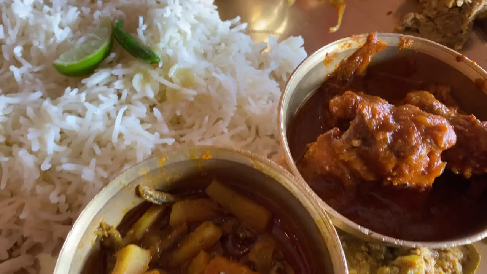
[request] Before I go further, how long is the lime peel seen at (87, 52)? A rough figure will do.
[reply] 0.03 metres
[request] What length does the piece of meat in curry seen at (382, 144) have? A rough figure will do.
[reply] 0.06 metres
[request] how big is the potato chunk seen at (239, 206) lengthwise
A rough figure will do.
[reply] 0.03 metres
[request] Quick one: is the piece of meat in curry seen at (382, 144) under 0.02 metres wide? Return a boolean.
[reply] false
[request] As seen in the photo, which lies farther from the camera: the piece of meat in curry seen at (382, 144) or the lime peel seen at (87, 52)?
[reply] the lime peel
